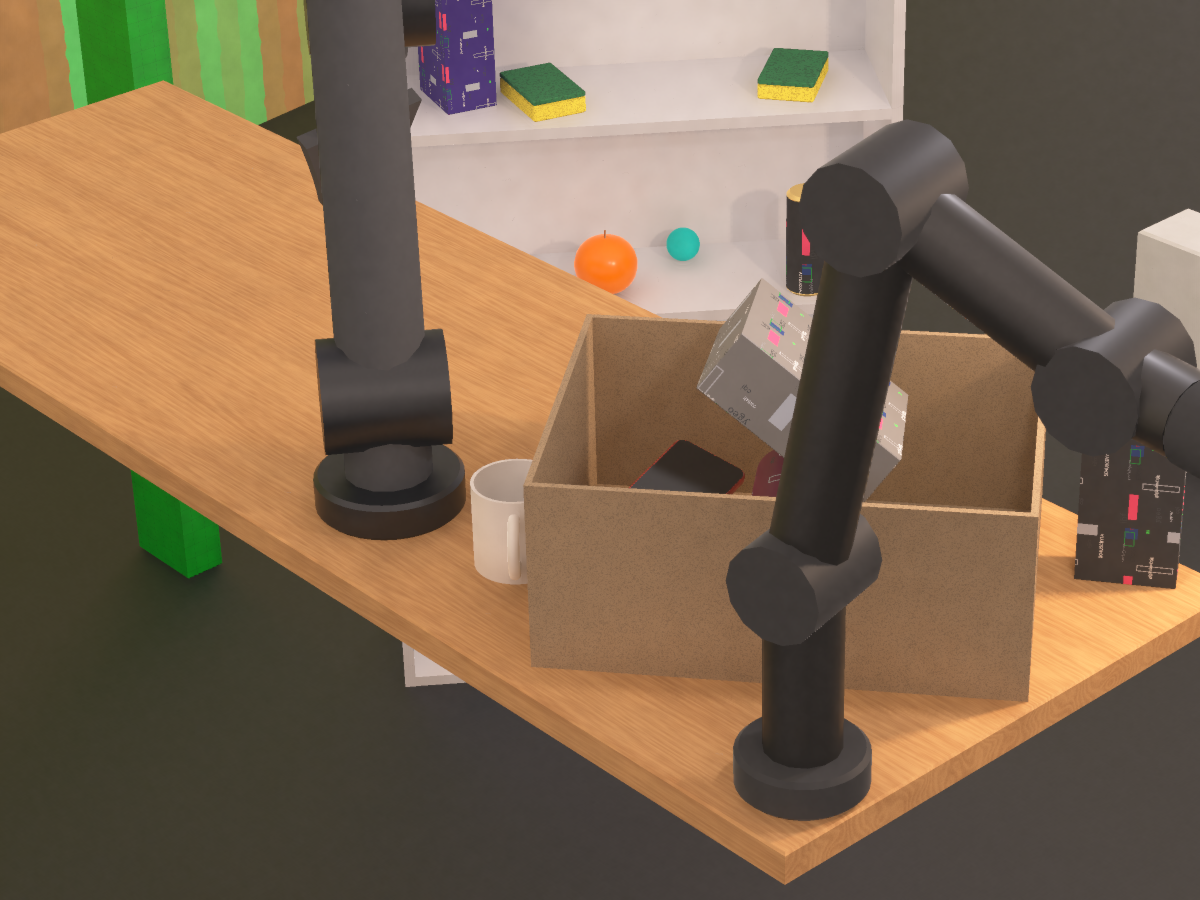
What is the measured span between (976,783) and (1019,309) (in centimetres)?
179.7

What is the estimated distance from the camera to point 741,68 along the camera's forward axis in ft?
12.082

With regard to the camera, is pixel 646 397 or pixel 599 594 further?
pixel 646 397

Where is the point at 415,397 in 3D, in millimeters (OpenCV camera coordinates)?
(-158, -45, 2544)

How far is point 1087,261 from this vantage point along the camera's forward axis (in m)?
4.960

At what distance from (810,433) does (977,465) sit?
551mm

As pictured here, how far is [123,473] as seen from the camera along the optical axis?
4416 mm

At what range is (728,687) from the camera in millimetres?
2379

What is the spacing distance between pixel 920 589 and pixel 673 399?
37.7 centimetres

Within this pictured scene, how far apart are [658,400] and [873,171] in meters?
0.701

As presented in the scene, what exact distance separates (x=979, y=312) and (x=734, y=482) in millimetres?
596

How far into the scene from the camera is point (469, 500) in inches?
104.24

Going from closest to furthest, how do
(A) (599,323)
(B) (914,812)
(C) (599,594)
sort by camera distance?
(C) (599,594)
(A) (599,323)
(B) (914,812)

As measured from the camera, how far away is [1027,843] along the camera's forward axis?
11.730 ft

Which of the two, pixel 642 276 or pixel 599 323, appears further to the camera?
pixel 642 276

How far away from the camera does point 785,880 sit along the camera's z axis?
7.213 feet

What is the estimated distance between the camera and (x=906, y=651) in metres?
2.346

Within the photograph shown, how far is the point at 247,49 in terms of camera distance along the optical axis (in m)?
5.473

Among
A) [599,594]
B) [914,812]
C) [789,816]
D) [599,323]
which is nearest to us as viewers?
[789,816]

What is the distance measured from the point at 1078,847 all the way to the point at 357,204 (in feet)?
4.896

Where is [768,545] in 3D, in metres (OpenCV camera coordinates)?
(0.121, 0.068, 2.127)

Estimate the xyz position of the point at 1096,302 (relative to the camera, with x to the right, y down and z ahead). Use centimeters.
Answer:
(80.6, -24.0, 482.7)
